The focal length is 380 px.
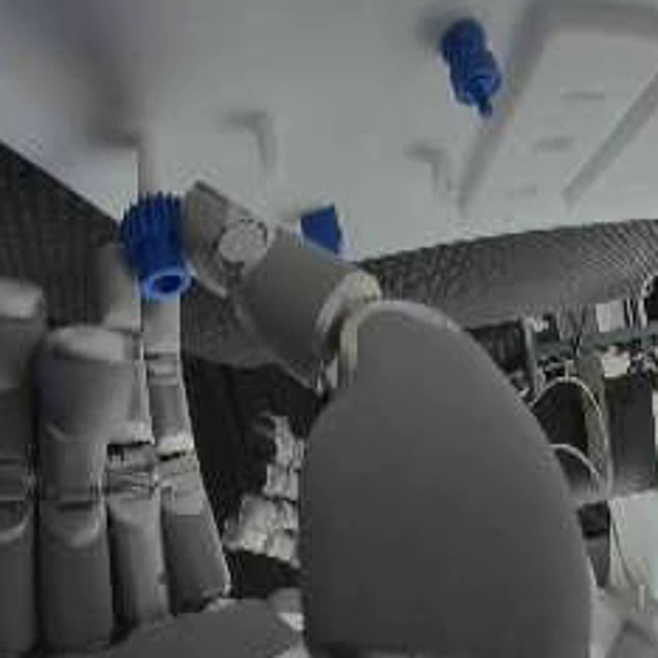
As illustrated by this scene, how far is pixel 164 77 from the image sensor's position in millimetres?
92

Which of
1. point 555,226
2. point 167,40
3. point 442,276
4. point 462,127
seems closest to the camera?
point 167,40

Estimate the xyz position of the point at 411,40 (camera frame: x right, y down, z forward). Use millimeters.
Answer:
(27, -66, 100)

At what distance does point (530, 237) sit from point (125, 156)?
0.889 feet

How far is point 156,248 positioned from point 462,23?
10.2 centimetres

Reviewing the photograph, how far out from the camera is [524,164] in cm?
16.1

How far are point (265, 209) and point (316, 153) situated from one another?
0.043 meters

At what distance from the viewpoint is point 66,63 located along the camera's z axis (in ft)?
0.245

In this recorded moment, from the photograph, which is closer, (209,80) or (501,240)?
(209,80)

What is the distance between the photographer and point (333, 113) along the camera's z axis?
0.125 meters

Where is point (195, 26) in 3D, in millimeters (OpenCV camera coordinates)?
(-30, -62, 81)

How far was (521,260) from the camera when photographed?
321 mm

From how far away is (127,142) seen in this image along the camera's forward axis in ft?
0.361

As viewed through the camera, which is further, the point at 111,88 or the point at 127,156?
the point at 127,156

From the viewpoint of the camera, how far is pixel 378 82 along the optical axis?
0.377 ft

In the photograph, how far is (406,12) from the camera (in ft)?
0.299

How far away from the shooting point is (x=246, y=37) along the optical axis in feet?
0.292

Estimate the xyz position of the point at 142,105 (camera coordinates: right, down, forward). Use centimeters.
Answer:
(-5.3, -5.7, 9.9)

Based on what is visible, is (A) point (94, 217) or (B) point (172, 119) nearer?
(B) point (172, 119)

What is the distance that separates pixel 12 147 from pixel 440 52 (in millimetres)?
136

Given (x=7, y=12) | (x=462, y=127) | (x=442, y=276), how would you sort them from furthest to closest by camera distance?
(x=442, y=276)
(x=462, y=127)
(x=7, y=12)

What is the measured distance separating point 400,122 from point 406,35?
0.122ft

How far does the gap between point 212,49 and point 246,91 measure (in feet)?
0.061
